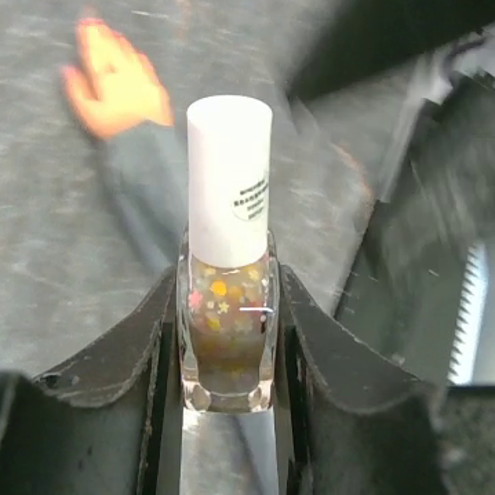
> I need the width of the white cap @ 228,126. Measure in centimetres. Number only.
1.5
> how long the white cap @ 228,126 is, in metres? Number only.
0.033
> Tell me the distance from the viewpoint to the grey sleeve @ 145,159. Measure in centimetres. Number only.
45.2
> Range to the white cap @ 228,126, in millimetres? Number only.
93
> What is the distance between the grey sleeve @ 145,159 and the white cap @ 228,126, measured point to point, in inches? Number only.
14.5
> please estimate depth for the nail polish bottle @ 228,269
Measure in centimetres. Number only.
10.6
